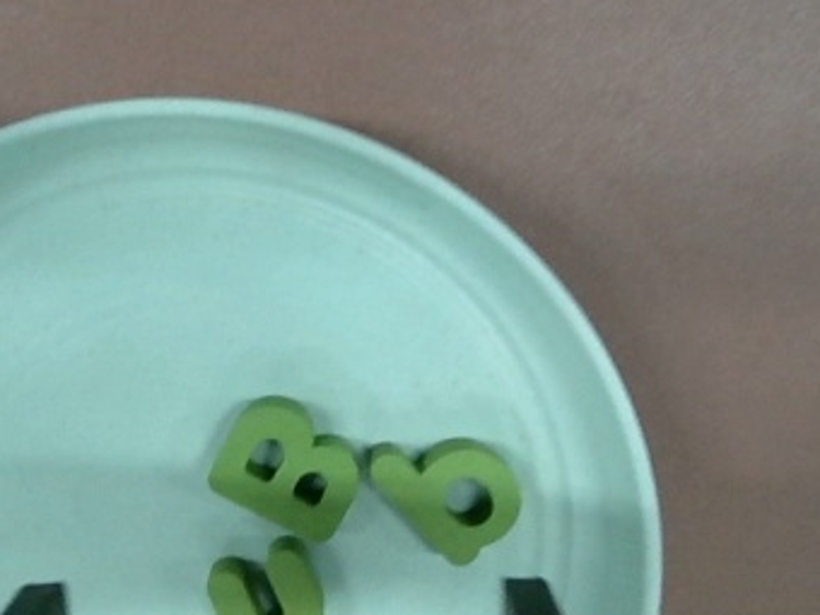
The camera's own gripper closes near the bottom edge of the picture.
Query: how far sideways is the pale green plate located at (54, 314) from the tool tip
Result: 5.6 cm left
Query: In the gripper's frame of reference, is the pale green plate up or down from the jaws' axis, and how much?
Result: 4.3 cm up
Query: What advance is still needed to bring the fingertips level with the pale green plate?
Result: ~5.5 cm
